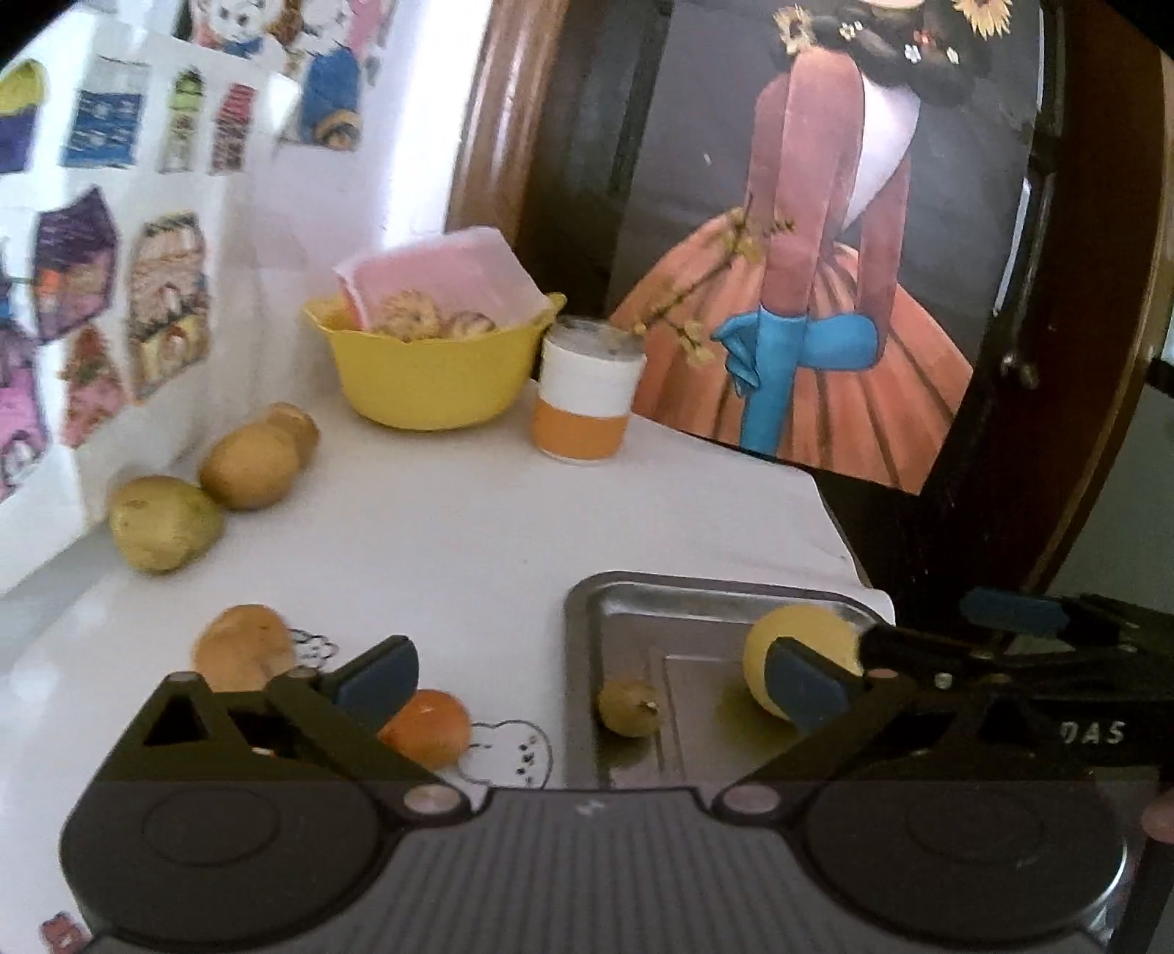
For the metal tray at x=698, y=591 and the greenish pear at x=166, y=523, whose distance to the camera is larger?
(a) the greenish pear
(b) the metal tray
(b) the metal tray
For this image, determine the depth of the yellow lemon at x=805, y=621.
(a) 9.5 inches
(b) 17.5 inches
(a) 9.5 inches
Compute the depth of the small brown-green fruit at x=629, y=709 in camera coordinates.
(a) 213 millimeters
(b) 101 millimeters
(a) 213 millimeters
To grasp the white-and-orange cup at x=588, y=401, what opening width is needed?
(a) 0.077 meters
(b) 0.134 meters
(a) 0.077 meters
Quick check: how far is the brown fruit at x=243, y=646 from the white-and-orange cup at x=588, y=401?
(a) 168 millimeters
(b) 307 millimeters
(b) 307 millimeters
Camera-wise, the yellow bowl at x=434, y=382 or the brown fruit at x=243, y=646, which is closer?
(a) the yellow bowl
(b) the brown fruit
(b) the brown fruit
